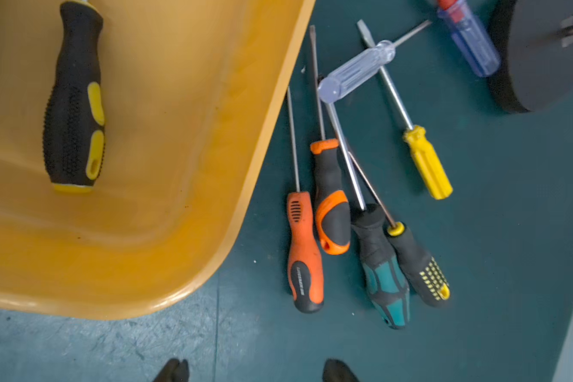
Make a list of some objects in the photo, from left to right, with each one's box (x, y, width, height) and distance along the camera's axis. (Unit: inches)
orange screwdriver: [286, 86, 38, 227]; 8.0 in
black orange screwdriver: [309, 25, 41, 230]; 8.1 in
clear handle screwdriver: [319, 21, 111, 83]; 8.1 in
teal black screwdriver: [326, 103, 84, 226]; 8.8 in
black yellow screwdriver: [349, 152, 102, 155]; 9.7 in
yellow screwdriver: [357, 20, 96, 180]; 9.4 in

